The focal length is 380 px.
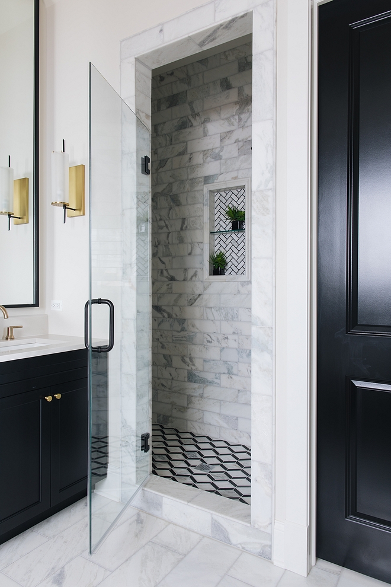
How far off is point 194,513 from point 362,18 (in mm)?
2422

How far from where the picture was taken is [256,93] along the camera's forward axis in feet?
5.75

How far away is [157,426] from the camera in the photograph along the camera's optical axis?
3.39 m

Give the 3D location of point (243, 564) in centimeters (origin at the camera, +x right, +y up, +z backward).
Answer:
(22, -122, -171)

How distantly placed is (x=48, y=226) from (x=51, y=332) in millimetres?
722

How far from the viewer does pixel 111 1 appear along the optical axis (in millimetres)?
2242

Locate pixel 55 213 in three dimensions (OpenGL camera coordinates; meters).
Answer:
(-0.93, 0.53, -2.54)

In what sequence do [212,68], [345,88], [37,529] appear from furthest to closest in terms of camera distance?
[212,68]
[37,529]
[345,88]

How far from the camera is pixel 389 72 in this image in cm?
157

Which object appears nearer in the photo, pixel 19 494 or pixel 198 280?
pixel 19 494

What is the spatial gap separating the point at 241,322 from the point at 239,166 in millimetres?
1227

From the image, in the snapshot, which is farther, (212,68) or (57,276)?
(212,68)

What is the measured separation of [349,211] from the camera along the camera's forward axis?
65.1 inches

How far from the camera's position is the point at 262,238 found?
175cm

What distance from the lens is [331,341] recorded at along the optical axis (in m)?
1.70

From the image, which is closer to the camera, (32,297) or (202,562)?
(202,562)

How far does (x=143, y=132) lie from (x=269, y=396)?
1596 millimetres

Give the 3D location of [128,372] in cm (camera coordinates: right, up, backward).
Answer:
(-38, -45, -216)

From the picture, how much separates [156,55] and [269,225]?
3.96ft

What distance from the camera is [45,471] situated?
199 centimetres

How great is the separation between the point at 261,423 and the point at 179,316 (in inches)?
67.2

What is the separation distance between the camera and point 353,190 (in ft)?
5.41

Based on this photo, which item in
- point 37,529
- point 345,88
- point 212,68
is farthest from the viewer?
point 212,68
